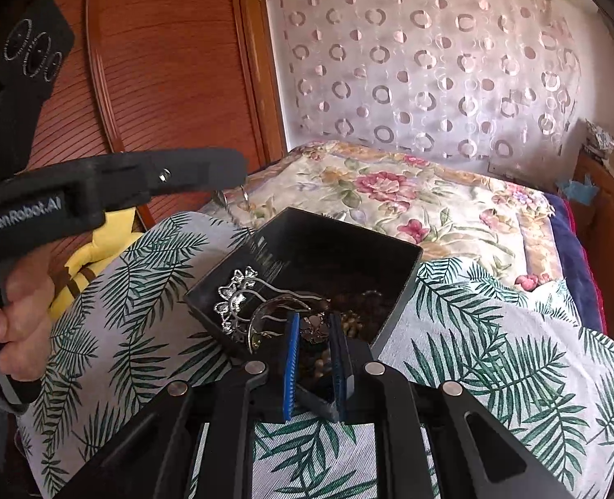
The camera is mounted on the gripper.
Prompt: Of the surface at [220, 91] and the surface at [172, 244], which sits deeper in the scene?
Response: The surface at [220, 91].

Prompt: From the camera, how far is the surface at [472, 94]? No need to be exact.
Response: 119 centimetres.

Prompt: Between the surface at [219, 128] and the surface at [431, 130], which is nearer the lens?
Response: The surface at [219, 128].

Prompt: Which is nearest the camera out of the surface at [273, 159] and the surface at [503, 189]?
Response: The surface at [503, 189].

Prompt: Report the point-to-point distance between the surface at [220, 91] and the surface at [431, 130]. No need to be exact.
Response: 144 centimetres.

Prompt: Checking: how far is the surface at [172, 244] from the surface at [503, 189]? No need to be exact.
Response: 122 centimetres.

